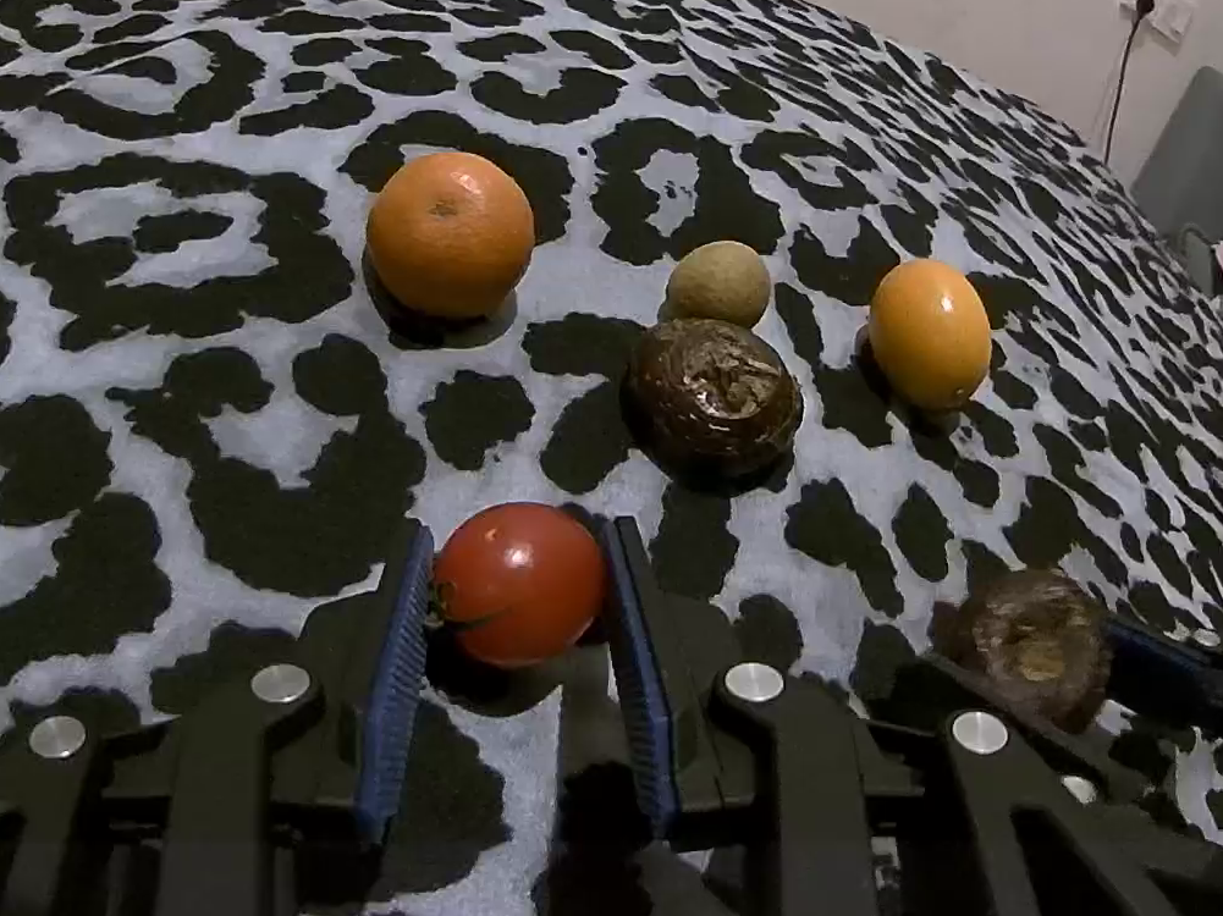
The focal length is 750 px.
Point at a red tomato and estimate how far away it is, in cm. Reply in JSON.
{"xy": [522, 581], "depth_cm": 10.8}
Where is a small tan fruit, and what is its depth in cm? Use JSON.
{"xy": [717, 282], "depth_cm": 18.7}
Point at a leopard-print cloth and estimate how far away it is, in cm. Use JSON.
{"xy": [37, 298], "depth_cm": 15.3}
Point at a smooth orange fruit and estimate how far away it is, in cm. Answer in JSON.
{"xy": [931, 331], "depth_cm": 18.5}
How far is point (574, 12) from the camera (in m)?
0.329
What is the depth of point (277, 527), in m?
0.134
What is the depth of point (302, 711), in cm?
7.5
